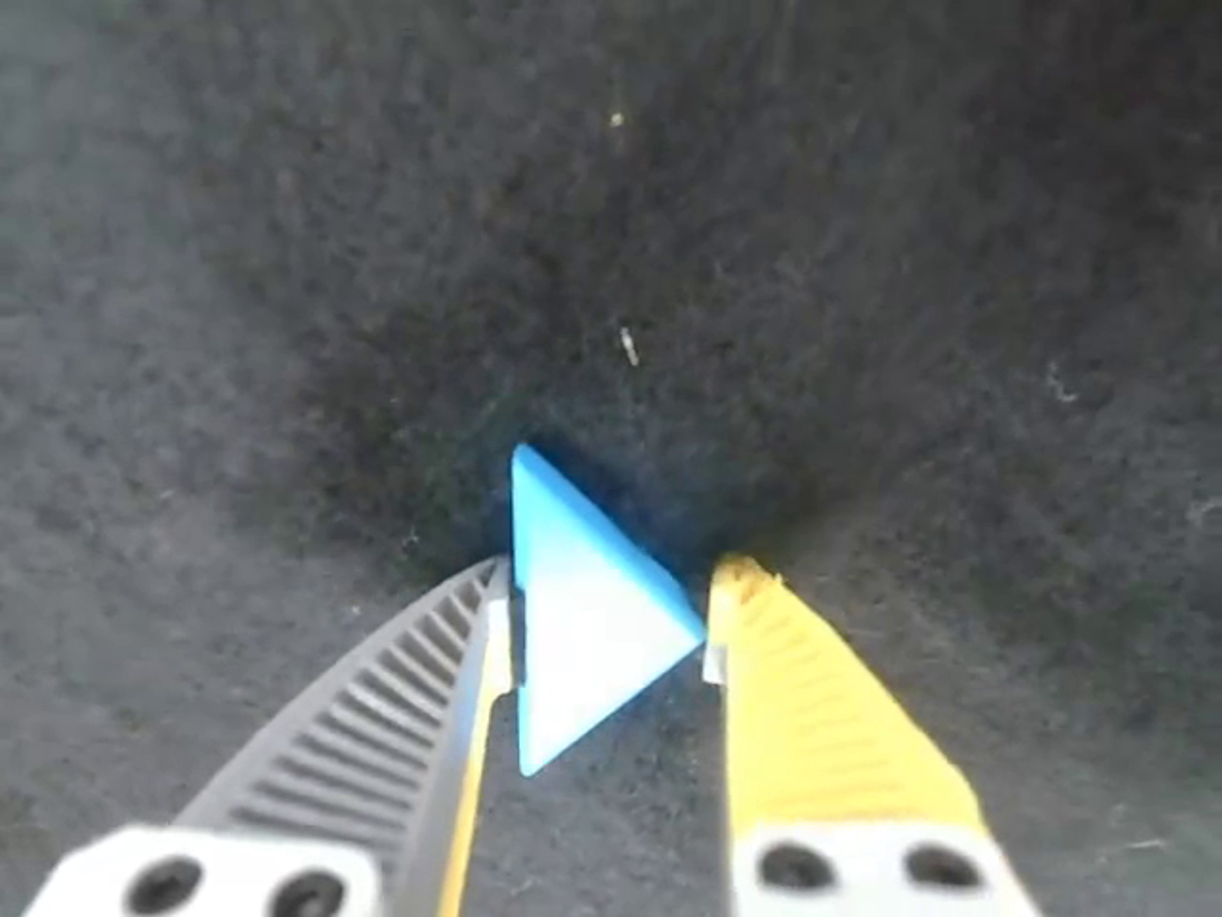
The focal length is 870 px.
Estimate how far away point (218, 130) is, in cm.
10.8
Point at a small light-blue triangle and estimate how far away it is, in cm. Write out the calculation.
Location: (583, 619)
Endpoints: (523, 611), (691, 604)
Apparent size = sqrt((691 - 523)**2 + (611 - 604)**2) = 168 px
Physical size ~ 2.5 cm
Depth = focal length * physical size / apparent size = 870 * 2.5 / 168 = 12.9 cm
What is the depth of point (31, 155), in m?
0.109
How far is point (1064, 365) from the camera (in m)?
0.119
